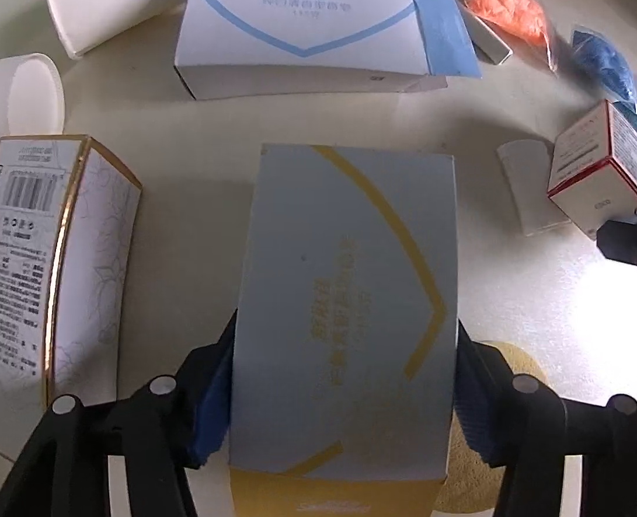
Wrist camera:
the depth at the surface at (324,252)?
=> 0.099 metres.
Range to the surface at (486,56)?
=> 0.172 metres.
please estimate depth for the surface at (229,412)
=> 0.091 metres.
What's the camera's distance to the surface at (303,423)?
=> 0.089 metres.
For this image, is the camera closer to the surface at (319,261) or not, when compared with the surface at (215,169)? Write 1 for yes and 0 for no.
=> 1
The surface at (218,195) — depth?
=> 0.145 metres.
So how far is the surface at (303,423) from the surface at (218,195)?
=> 0.097 metres.
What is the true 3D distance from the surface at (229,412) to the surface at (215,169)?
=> 0.100 metres.
